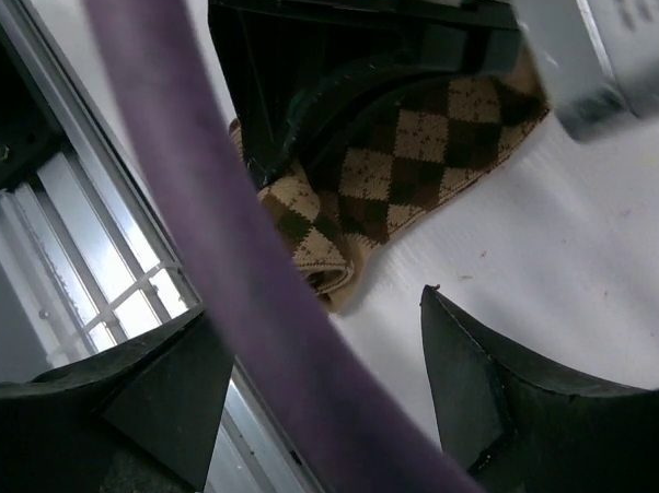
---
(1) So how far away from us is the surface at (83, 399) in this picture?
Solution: 64 millimeters
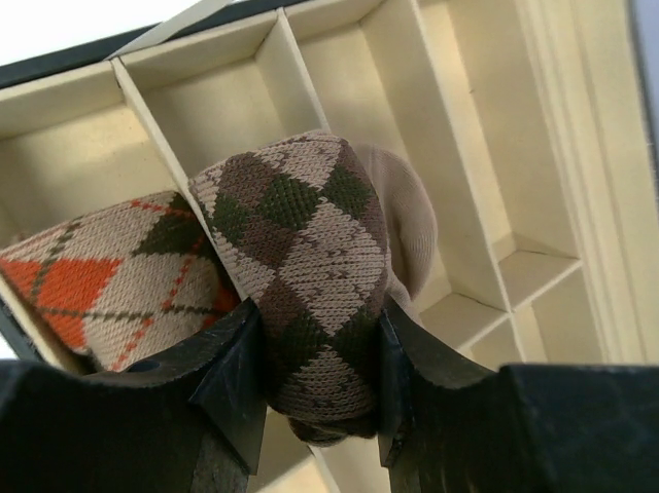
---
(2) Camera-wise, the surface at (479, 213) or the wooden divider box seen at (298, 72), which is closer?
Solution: the wooden divider box seen at (298, 72)
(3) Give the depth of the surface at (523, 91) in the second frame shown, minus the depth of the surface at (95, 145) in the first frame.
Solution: -56 millimeters
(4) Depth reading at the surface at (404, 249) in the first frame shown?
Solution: 211 millimeters
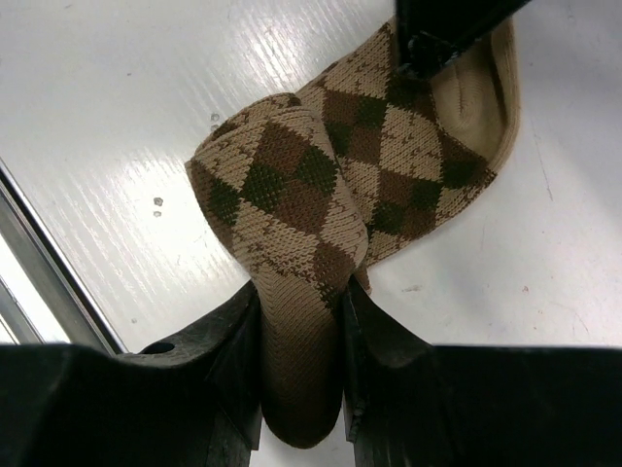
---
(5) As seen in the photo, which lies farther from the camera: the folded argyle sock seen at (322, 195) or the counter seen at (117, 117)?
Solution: the counter
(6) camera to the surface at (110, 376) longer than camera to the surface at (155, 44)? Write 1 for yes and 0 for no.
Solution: 0
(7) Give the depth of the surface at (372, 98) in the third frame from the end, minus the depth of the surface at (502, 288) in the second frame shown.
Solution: -53 millimeters
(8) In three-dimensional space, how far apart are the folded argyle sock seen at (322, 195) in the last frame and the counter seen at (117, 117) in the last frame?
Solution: 105 millimeters
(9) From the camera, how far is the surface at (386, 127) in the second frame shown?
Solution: 213 millimeters
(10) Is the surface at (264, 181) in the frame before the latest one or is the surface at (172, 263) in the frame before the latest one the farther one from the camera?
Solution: the surface at (172, 263) in the frame before the latest one
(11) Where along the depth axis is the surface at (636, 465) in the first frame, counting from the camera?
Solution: 42 millimeters
